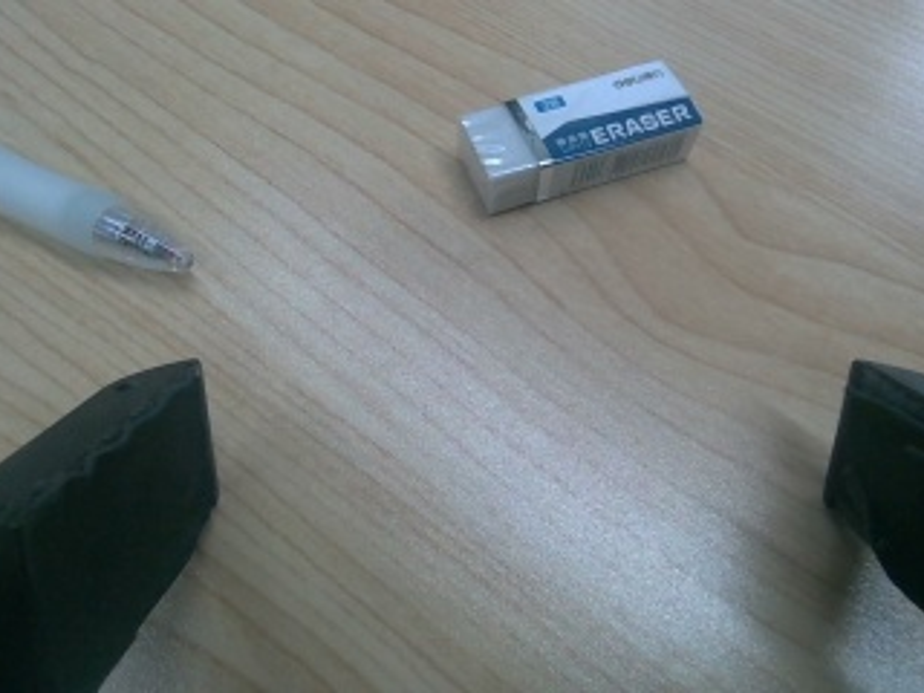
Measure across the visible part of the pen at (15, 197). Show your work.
Actual size ≈ 1.1 cm
Edge pixels: (7, 217), (30, 164)
Size in the image = √((30 - 7)² + (217 - 164)²) = 58 px
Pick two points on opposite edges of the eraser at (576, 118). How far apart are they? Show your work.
Actual size ≈ 2.0 cm
Edge pixels: (566, 83), (595, 183)
Size in the image = √((595 - 566)² + (183 - 83)²) = 104 px
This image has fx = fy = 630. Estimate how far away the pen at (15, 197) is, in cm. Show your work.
Distance from the camera = focal length · actual size / size in the image = 630 · 1.1 / 58 = 11.9 cm
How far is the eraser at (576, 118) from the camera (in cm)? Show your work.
Distance from the camera = focal length · actual size / size in the image = 630 · 2.0 / 104 = 12.1 cm
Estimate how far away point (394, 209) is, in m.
0.12
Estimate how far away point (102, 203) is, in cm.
11.0
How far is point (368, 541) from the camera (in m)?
0.09
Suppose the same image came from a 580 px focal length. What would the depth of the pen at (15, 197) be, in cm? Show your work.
Distance from the camera = focal length · actual size / size in the image = 580 · 1.1 / 58 = 11.0 cm
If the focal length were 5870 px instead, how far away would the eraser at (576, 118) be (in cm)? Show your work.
Distance from the camera = focal length · actual size / size in the image = 5870 · 2.0 / 104 = 112.9 cm
